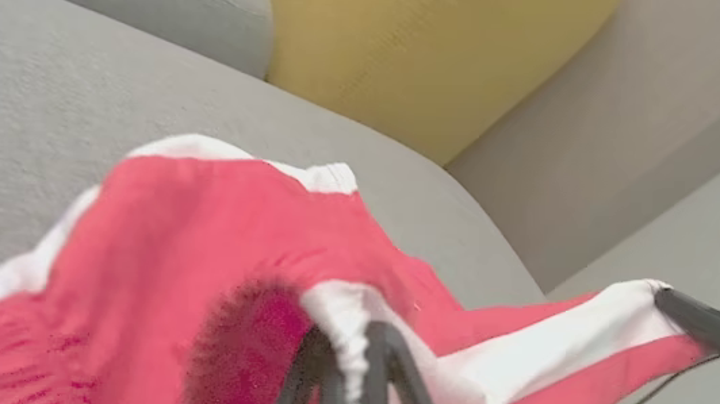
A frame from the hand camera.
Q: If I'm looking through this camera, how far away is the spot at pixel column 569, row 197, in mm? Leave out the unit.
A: 895
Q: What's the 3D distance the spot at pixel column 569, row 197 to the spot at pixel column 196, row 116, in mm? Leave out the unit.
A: 658
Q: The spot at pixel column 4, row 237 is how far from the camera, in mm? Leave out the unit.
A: 199
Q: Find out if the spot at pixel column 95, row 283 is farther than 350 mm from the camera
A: No.
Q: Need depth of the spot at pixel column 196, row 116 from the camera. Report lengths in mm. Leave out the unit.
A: 347
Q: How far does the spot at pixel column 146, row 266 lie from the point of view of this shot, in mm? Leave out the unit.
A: 166
